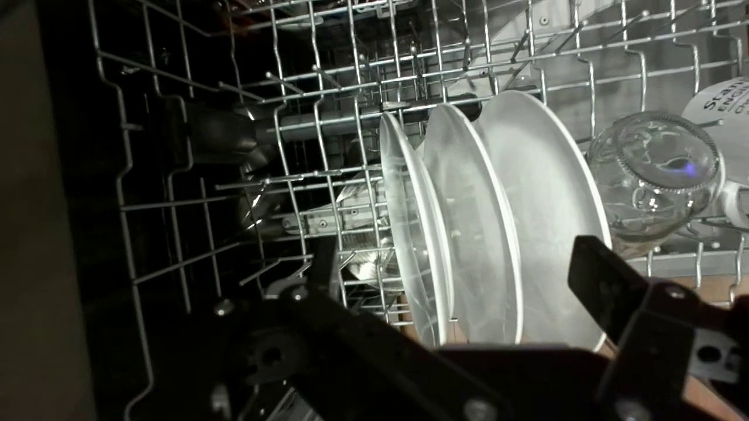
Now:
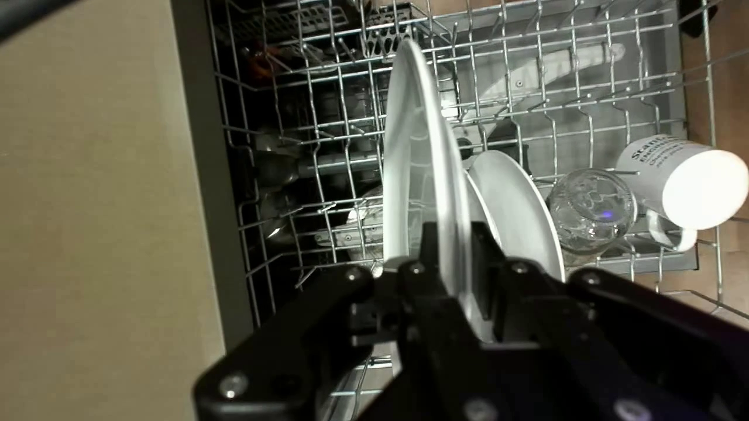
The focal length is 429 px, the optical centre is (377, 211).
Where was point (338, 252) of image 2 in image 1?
[309, 242]
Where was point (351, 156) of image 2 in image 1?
[322, 117]
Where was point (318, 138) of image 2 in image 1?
[284, 94]
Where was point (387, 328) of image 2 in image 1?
on the gripper
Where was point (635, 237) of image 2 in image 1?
[702, 224]
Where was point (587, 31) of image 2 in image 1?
out of view
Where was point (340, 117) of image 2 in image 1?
[314, 69]
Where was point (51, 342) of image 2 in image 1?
out of view
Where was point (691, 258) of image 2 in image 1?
out of view
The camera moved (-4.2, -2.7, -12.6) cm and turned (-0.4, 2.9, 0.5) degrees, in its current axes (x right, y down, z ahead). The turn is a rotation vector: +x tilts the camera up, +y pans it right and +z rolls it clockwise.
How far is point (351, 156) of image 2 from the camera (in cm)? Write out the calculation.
Same point in image 1: (322, 117)
Lens distortion: small
With the camera's turn undone = (322, 117) rotated by (0.4, -2.9, -0.5) degrees = (299, 114)
Disparity in x = 299 - 351 = -52 px
Pixels from centre = 299 - 377 = -78 px
Depth = (focal length × move right - pixels from centre × move ahead) / disparity = (429 × (-4.2) - (-78) × (-12.6)) / (-52) = (-1801.8 - 982.8) / (-52) = -2784.6 / (-52) = 53.5 cm
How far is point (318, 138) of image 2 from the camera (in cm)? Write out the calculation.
Same point in image 1: (284, 94)
Lens distortion: small
With the camera's turn undone = (284, 94) rotated by (0.4, -2.9, -0.5) degrees = (260, 90)
Disparity in x = 260 - 318 = -58 px
Pixels from centre = 260 - 377 = -117 px
Depth = (focal length × move right - pixels from centre × move ahead) / disparity = (429 × (-4.2) - (-117) × (-12.6)) / (-58) = (-1801.8 - 1474.2) / (-58) = -3276 / (-58) = 56.5 cm
